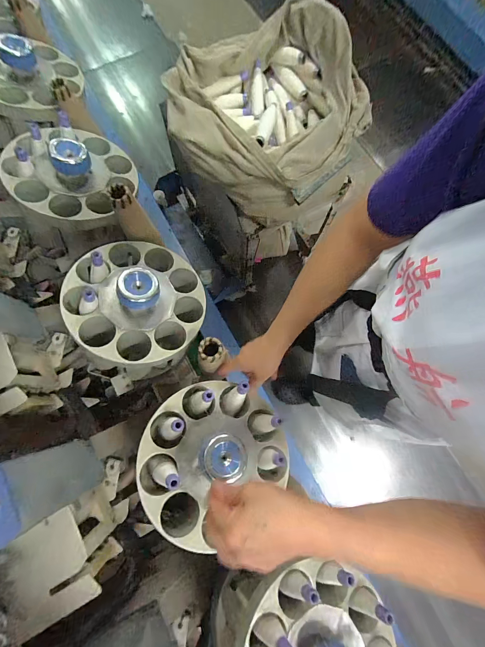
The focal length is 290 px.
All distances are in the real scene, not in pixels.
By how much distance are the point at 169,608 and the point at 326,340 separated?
57.9 cm

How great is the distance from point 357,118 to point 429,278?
74.5 cm

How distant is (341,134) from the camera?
2.475 feet

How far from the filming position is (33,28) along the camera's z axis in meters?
0.778

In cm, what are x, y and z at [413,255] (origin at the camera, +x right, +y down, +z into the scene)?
(15.5, -6.1, 26.2)

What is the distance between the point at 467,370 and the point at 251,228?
0.778 m

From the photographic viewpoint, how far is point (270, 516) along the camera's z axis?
276mm

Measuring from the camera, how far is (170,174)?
1.271 metres

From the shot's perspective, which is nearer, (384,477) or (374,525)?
(374,525)

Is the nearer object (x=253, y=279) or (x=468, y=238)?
(x=468, y=238)

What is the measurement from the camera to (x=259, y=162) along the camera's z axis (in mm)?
700

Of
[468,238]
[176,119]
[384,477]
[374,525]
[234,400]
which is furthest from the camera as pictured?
[384,477]

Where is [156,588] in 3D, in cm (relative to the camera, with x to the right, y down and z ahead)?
(-16.5, 51.0, 55.5)

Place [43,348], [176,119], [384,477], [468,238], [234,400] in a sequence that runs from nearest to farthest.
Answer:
1. [468,238]
2. [234,400]
3. [43,348]
4. [176,119]
5. [384,477]

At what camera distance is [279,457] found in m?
0.466

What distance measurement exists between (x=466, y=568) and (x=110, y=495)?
1.979ft

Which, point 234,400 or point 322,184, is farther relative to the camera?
point 322,184

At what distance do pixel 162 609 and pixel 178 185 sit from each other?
1405mm

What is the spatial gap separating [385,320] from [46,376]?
0.686m

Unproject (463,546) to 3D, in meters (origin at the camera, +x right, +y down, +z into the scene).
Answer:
(0.201, 0.203, 0.262)

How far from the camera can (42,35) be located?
2.644ft

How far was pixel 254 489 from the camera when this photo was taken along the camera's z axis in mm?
307

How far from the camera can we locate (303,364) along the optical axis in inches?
50.93
